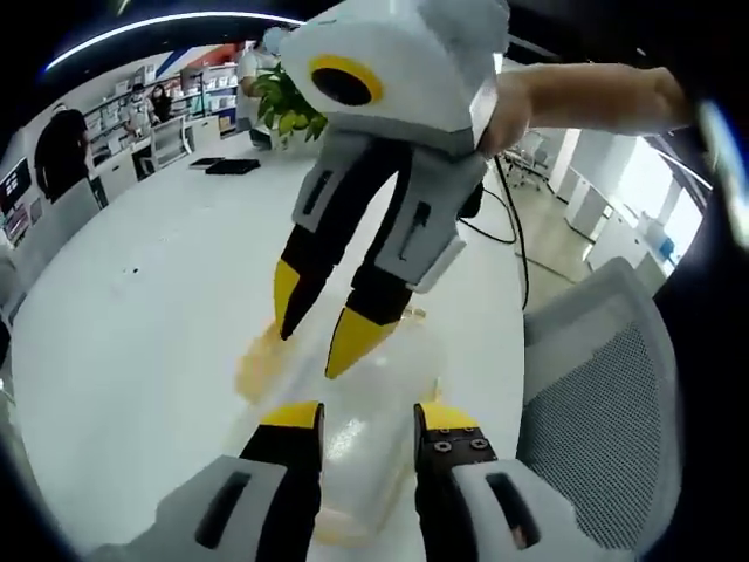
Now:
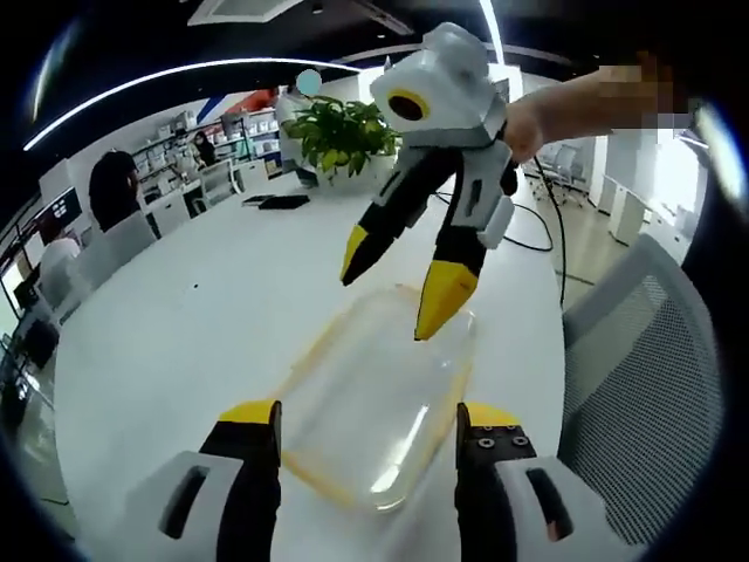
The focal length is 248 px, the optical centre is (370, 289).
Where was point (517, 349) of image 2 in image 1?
[479, 354]
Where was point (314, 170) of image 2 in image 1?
[268, 132]
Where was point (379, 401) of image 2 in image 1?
[341, 412]
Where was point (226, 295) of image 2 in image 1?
[168, 281]
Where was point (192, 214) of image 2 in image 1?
[140, 176]
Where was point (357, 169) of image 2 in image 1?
[315, 134]
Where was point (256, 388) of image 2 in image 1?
[210, 398]
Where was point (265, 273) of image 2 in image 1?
[209, 254]
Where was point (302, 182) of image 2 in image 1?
[254, 143]
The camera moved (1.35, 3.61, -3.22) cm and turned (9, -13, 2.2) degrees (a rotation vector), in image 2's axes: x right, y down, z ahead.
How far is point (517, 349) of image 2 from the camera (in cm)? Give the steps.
Same point in image 1: (479, 354)
Lens distortion: too large to triangulate
Depth ≈ 23.9 cm
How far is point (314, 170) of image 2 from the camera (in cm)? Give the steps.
Same point in image 1: (268, 132)
Lens distortion: too large to triangulate
Depth ≈ 77.1 cm
